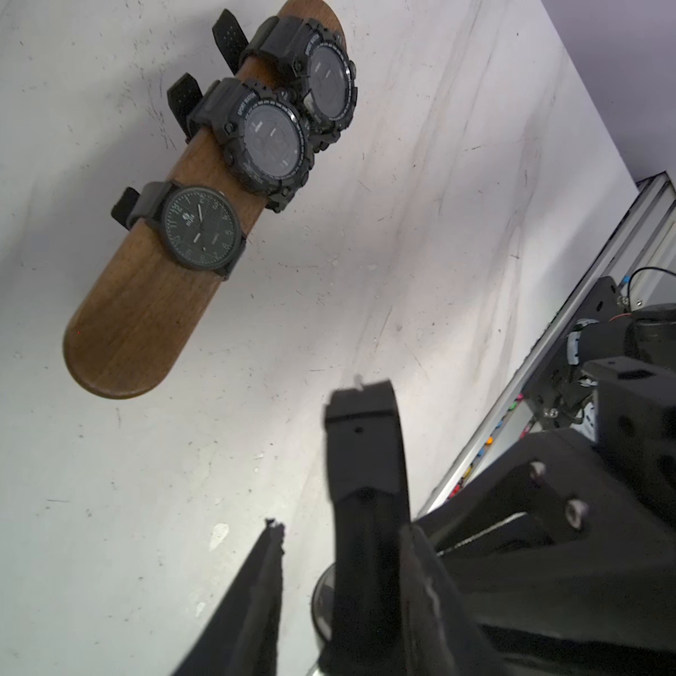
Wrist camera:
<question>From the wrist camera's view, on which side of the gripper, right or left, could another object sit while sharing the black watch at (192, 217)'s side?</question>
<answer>Left</answer>
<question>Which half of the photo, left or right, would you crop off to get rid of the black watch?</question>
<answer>Left</answer>
